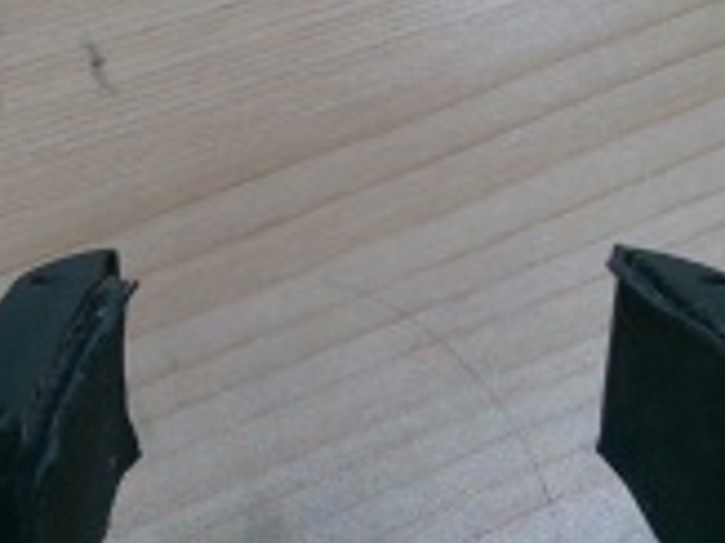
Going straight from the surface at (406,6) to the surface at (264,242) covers 6.4 cm.
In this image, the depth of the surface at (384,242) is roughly 16.9 cm.
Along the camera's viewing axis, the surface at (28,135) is 18.3 cm out.
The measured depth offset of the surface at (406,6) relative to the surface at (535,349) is 4.3 cm.
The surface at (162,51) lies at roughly 19.5 cm from the camera.
